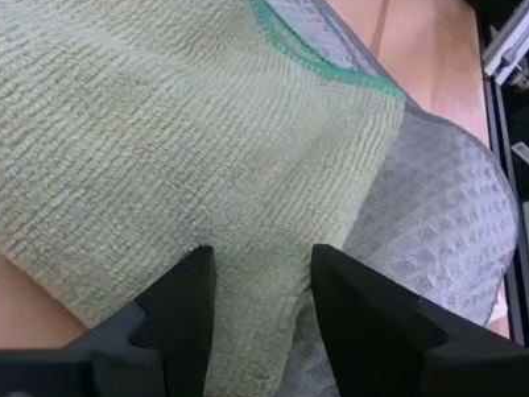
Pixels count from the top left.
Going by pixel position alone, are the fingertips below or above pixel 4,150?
Below
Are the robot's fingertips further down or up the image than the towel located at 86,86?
Down
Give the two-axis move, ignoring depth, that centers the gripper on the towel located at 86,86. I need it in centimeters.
4.4 cm to the left and 4.3 cm up
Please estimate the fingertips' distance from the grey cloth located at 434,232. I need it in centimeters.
Around 6.2 cm
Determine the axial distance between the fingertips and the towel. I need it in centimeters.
Around 1.2 cm
